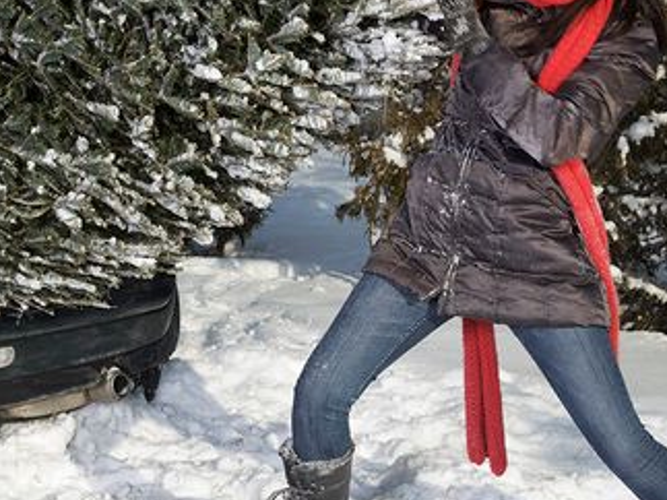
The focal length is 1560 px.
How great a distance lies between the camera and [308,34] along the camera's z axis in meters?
3.57

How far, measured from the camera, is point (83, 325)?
4.67 m

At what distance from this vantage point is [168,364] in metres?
6.06

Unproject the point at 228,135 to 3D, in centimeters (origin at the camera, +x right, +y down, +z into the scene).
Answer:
(-25, -27, 368)

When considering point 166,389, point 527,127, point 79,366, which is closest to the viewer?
point 527,127

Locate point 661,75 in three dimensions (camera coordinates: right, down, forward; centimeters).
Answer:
(147, -79, 725)

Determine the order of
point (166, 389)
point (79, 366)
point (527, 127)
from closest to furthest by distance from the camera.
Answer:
point (527, 127), point (79, 366), point (166, 389)

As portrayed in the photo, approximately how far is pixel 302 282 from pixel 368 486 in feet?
12.0

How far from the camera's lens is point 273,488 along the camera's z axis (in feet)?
15.2

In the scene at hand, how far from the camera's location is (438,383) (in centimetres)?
590

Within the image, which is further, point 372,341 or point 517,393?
point 517,393

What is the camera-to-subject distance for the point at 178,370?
19.5ft

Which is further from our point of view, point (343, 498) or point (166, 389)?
point (166, 389)

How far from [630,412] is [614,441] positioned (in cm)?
8

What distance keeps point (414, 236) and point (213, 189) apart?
556mm

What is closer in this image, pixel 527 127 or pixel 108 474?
pixel 527 127

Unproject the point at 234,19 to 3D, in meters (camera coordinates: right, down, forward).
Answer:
(-0.23, -0.53, 3.55)

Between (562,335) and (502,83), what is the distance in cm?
60

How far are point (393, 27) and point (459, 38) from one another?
0.15 metres

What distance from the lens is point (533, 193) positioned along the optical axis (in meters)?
3.51

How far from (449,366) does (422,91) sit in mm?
2103

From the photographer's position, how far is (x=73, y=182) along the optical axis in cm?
377

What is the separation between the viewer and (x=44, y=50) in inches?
144
